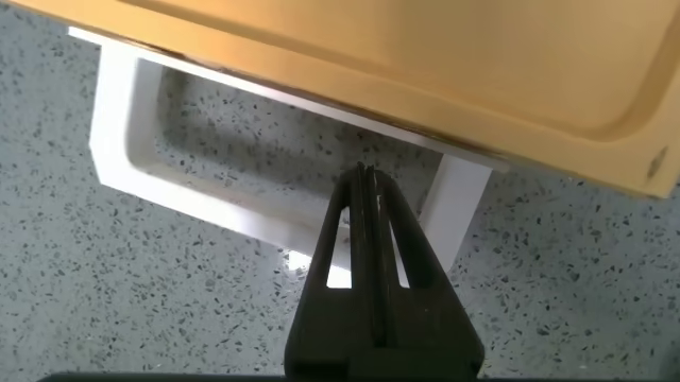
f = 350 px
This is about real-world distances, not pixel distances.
distance the spot at (436, 332) to the spot at (138, 181): 5 in
farther from lens, the spot at (194, 282) or the spot at (430, 365): The spot at (194, 282)
front-most of the spot at (658, 84), the spot at (138, 181): The spot at (658, 84)
